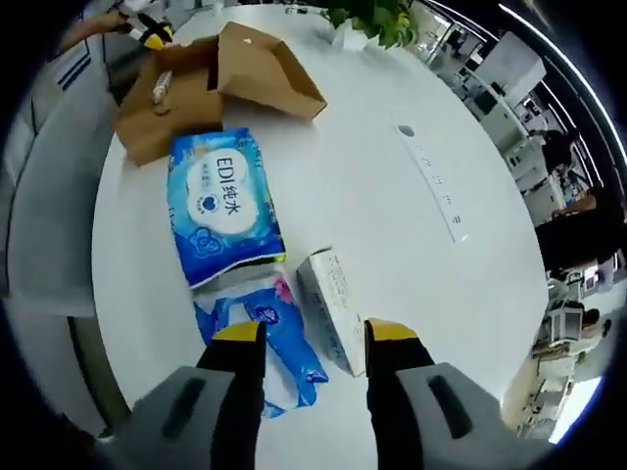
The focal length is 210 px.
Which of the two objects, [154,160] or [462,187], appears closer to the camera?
[154,160]

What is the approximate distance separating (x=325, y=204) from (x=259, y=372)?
0.220 m

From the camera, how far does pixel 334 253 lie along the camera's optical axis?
179mm

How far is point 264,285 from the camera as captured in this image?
173mm

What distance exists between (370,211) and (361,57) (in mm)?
602

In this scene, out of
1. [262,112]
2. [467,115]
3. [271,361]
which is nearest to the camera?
[271,361]

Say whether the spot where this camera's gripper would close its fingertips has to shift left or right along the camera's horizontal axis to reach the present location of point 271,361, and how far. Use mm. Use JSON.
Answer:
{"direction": "left", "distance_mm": 45}

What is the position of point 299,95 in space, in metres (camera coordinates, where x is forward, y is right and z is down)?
(0.233, -0.020, -0.182)

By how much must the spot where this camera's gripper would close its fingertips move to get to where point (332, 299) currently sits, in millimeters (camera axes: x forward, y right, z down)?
(36, 4, 1)

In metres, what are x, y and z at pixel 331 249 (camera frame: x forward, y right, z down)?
(0.182, 0.015, 0.016)

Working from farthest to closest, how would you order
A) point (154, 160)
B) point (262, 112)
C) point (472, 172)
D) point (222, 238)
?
point (472, 172), point (262, 112), point (154, 160), point (222, 238)

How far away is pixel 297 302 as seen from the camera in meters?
0.216

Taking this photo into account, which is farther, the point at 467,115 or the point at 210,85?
the point at 467,115

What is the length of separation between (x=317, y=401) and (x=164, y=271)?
0.234m

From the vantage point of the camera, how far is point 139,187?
0.700ft

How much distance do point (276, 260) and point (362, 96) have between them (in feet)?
1.309

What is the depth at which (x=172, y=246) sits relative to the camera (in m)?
0.203

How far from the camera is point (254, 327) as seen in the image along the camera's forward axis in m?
0.095

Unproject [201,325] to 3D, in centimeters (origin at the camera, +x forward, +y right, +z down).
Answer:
(15.2, -10.2, 8.5)

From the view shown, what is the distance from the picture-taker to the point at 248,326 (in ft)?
0.316

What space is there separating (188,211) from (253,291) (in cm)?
10.4

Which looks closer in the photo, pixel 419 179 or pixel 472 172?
pixel 419 179

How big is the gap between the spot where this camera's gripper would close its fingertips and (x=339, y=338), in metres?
0.043

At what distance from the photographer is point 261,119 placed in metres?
0.293

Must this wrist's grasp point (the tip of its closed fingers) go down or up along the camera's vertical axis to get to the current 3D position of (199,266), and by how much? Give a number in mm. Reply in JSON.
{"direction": "up", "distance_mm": 23}

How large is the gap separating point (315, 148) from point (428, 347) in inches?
13.25

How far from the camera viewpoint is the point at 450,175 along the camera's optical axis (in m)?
0.355
